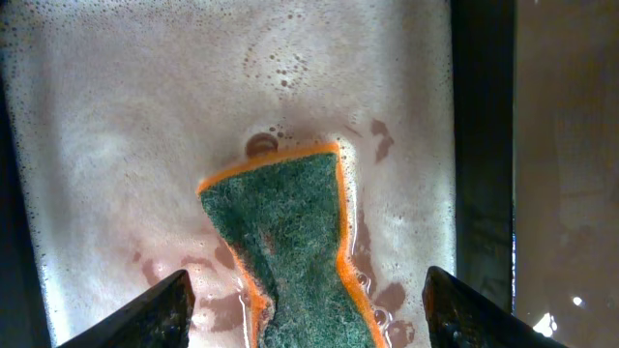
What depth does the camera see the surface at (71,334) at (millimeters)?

135 mm

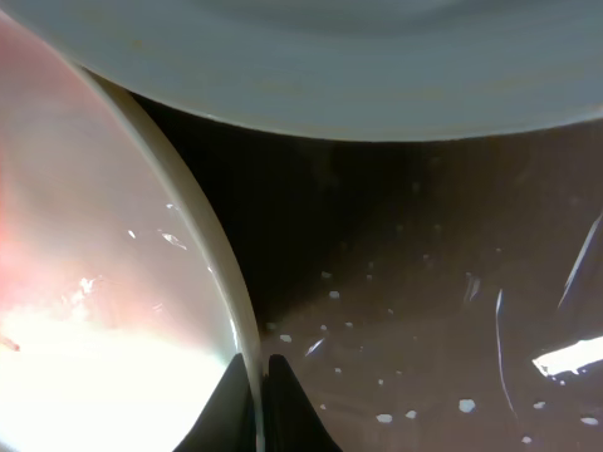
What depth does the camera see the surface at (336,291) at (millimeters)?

96 mm

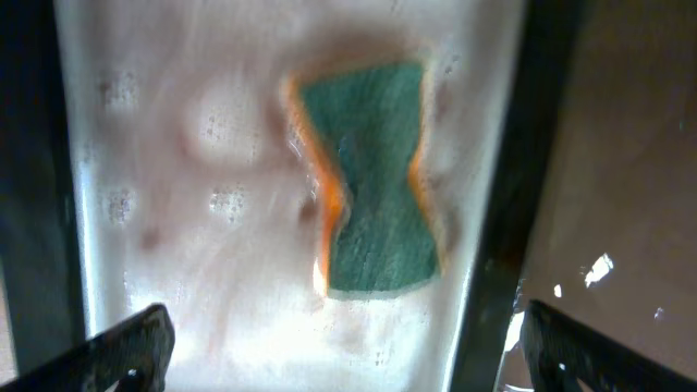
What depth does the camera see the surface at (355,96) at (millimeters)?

130 mm

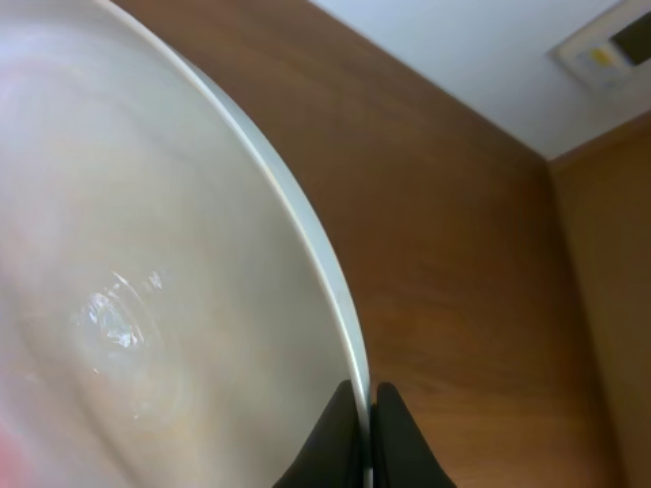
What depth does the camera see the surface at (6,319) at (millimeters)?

165 mm

